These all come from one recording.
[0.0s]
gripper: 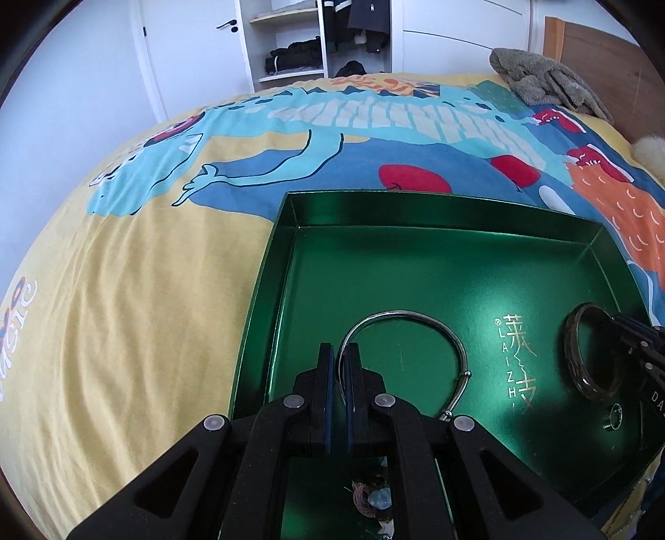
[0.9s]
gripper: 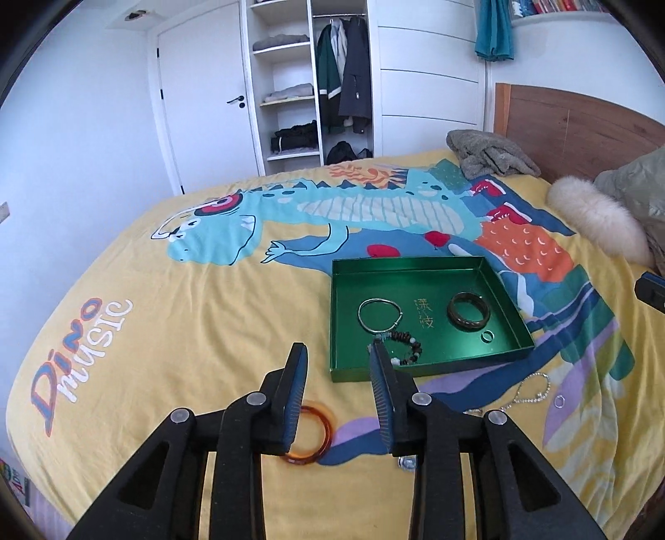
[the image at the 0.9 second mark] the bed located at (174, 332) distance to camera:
38.2cm
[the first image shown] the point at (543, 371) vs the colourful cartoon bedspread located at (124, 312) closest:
the point at (543, 371)
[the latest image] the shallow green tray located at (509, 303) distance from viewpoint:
36.0cm
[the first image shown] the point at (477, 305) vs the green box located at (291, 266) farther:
the green box located at (291, 266)
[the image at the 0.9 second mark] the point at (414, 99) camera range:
117.3cm
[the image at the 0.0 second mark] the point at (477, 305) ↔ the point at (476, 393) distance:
5.5cm
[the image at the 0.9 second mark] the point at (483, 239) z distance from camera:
53.0cm
